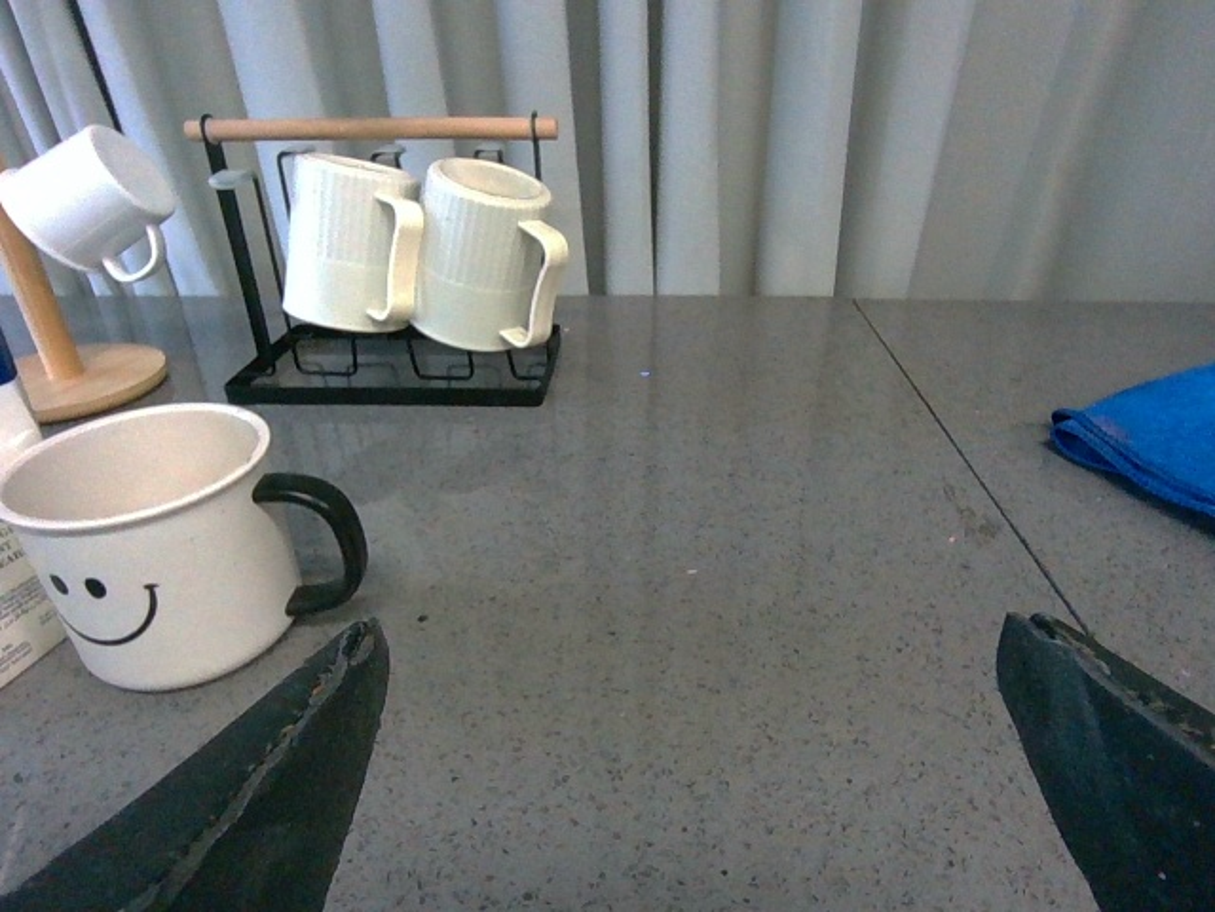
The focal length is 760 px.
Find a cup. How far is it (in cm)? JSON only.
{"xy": [143, 542], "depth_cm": 24.6}
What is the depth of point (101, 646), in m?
0.269
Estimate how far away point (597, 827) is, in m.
0.240
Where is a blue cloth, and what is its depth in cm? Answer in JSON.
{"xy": [1149, 437], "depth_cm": 40.8}
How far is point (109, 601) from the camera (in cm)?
25.5
